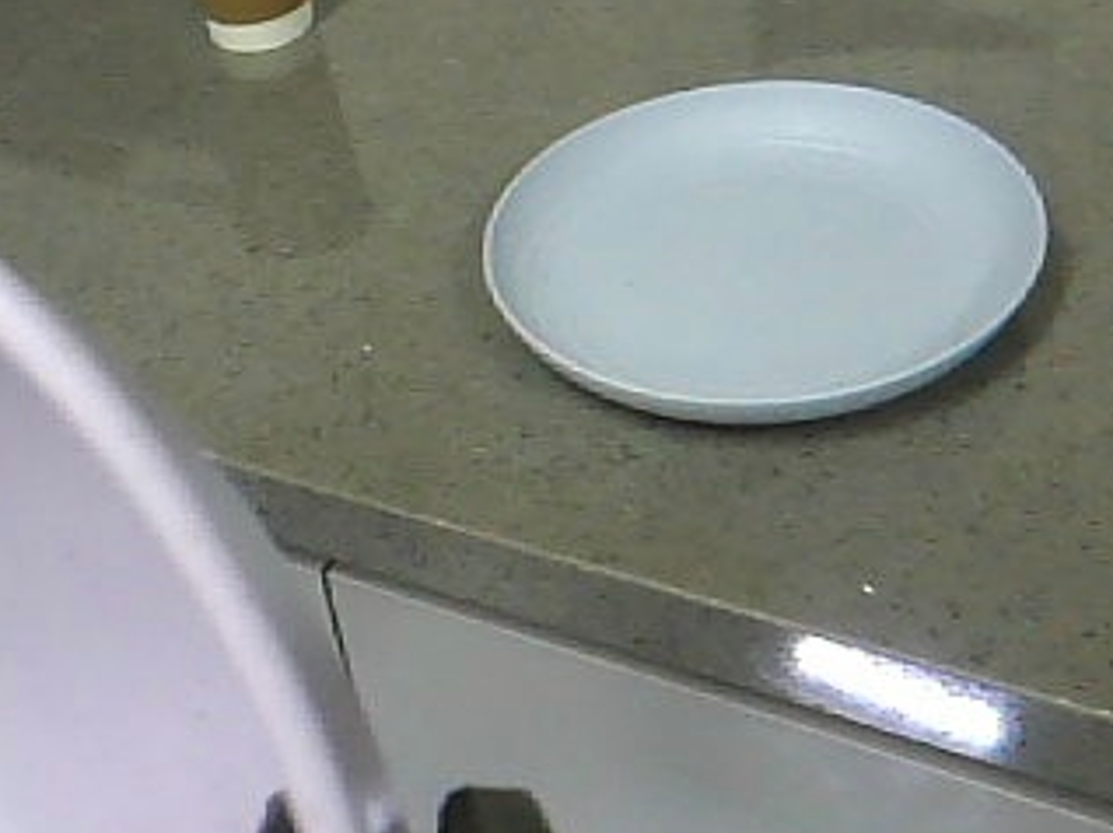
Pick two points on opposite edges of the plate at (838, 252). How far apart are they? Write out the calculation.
Actual size ~ 22.2 cm
Edge pixels: (484, 252), (1041, 252)
Size in the image = 1041 - 484 = 557 px
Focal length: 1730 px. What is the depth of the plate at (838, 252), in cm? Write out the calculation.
Depth = focal length * actual size / size in the image = 1730 * 22.2 / 557 = 69.0 cm
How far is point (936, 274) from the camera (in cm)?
71.0
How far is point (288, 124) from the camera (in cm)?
89.4
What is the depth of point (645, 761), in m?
0.699
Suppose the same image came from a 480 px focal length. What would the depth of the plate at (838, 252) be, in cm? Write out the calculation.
Depth = focal length * actual size / size in the image = 480 * 22.2 / 557 = 19.1 cm
